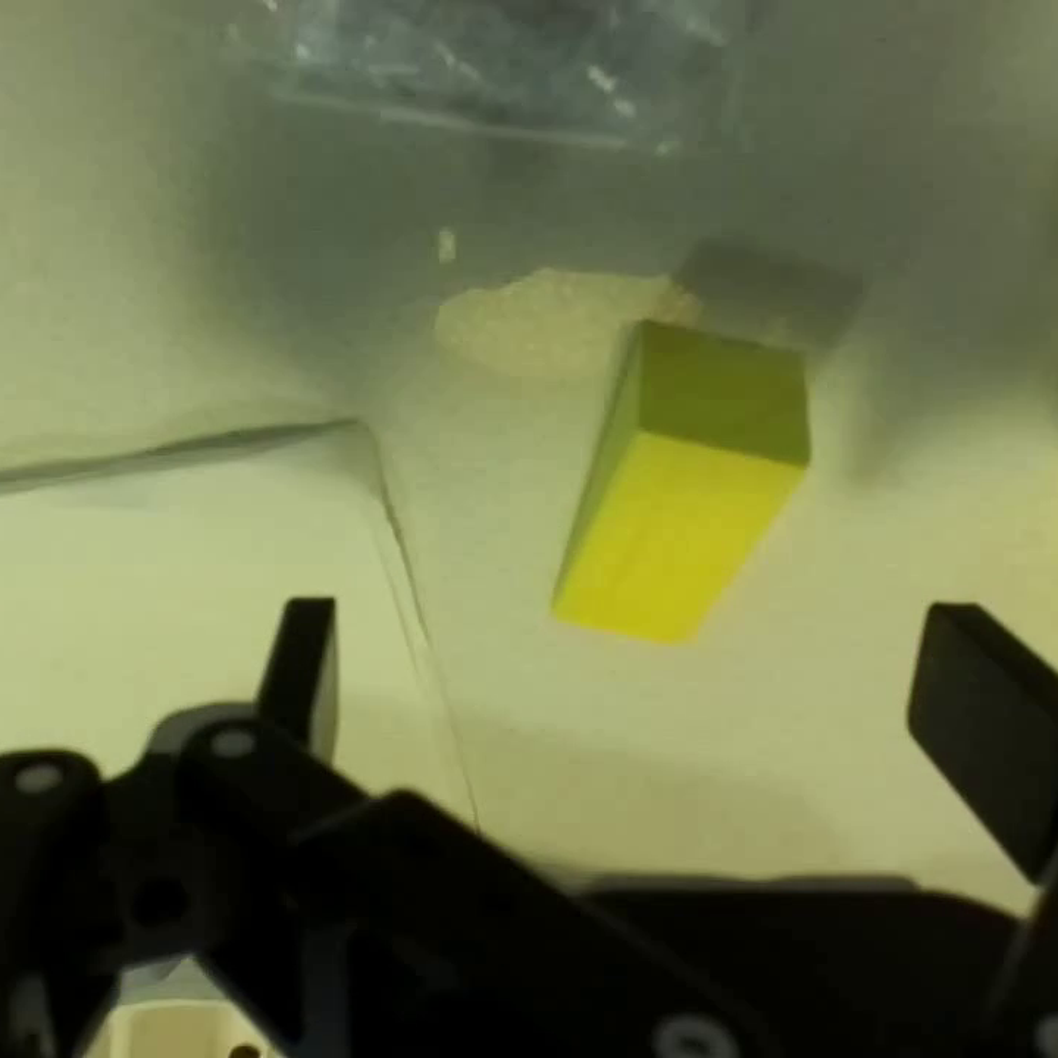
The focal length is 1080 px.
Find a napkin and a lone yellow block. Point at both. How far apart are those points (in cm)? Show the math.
Napkin: pixel (137, 588), depth ≈ 22.6 cm
Lone yellow block: pixel (688, 485), depth ≈ 18.0 cm
Offset across the image ≈ 10.6 cm
Depth offset = 22.6 − 18.0 = 4.6 cm
Total distance = √(offset across the image² + depth offset²) = √(10.6² + 4.6²) = 11.6 cm
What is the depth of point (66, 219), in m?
0.186
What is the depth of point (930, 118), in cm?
16.8
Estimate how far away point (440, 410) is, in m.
0.201
